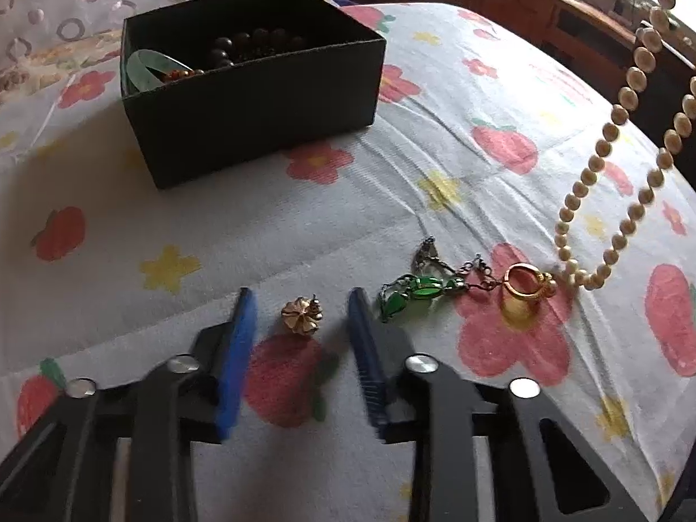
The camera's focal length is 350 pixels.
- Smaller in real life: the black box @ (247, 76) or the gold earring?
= gold earring
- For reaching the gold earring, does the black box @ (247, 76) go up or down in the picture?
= down
